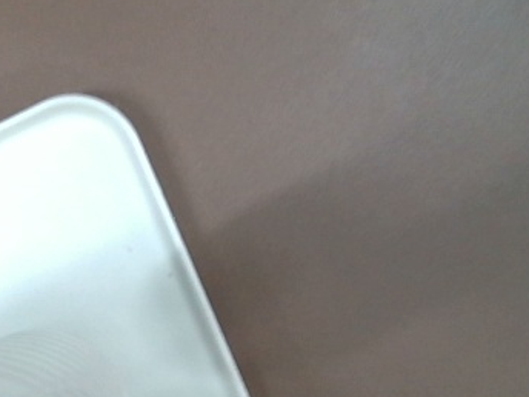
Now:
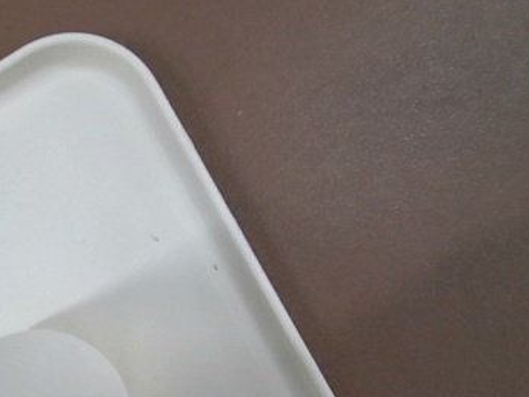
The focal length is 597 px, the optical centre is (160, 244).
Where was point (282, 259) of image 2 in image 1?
[217, 277]
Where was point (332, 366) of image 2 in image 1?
[243, 355]
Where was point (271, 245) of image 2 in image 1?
[211, 266]
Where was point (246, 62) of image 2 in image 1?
[210, 128]
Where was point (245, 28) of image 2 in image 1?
[212, 101]
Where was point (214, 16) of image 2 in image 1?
[190, 88]
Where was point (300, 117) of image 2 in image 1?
[244, 176]
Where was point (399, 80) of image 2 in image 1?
[319, 157]
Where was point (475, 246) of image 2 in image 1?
[354, 285]
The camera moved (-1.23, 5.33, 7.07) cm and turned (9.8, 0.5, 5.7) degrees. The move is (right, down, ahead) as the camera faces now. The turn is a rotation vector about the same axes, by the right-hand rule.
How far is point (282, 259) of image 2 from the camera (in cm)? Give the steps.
Same point in image 1: (217, 277)
Lens distortion: small
Without the rotation = (217, 277) rotated by (-9.8, -0.5, -5.7) degrees = (221, 375)
Disparity in y = 375 - 259 = 116 px
Pixels from centre = 375 - 244 = 131 px
Depth = (focal length × move down - pixels from centre × move ahead) / disparity = (597 × 5.33 - 131 × 7.07) / 116 = (3182.01 - 926.17) / 116 = 2255.84 / 116 = 19.4 cm
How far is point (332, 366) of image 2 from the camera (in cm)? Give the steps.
Same point in image 1: (243, 355)
Lens distortion: small
Without the rotation = (243, 355) rotated by (-9.8, -0.5, -5.7) degrees = (258, 456)
Disparity in y = 456 - 366 = 90 px
Pixels from centre = 456 - 244 = 212 px
Depth = (focal length × move down - pixels from centre × move ahead) / disparity = (597 × 5.33 - 212 × 7.07) / 90 = (3182.01 - 1498.84) / 90 = 1683.17 / 90 = 18.7 cm
